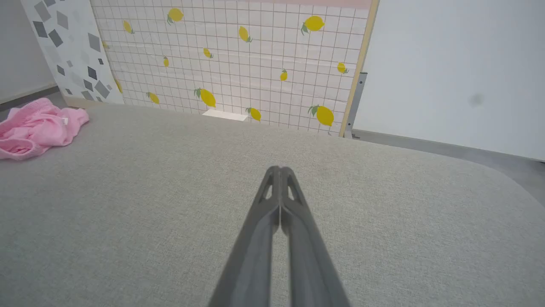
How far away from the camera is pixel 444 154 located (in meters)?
1.083

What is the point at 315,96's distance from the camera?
0.923 m

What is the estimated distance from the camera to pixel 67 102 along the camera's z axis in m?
1.372

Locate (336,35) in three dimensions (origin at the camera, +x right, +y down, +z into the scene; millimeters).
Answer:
(240, -441, 785)

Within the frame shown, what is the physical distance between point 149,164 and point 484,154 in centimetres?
147.7

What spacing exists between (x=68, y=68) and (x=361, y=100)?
170.0cm

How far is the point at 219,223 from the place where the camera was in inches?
10.30

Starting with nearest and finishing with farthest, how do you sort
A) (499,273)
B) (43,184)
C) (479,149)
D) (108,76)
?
(499,273), (43,184), (479,149), (108,76)

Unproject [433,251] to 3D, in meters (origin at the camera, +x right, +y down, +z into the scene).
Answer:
(0.191, 0.117, 0.243)

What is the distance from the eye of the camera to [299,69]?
2.888ft

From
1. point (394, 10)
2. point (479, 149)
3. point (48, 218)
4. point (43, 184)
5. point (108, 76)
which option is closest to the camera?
point (48, 218)

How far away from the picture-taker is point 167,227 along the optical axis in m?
0.254

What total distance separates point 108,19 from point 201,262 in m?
1.281

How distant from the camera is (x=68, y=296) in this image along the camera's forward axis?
7.72 inches

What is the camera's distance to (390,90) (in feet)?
3.304

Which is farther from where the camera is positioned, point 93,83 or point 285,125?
point 93,83

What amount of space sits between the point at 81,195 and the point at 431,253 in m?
0.461

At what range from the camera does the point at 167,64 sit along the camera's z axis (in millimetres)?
1020

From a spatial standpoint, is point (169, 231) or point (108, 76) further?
point (108, 76)

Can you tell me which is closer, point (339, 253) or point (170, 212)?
point (339, 253)

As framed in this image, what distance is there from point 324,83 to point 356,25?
23.2 cm

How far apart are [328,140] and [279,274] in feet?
0.995

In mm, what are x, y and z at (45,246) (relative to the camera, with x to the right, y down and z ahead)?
(-267, 110, 231)
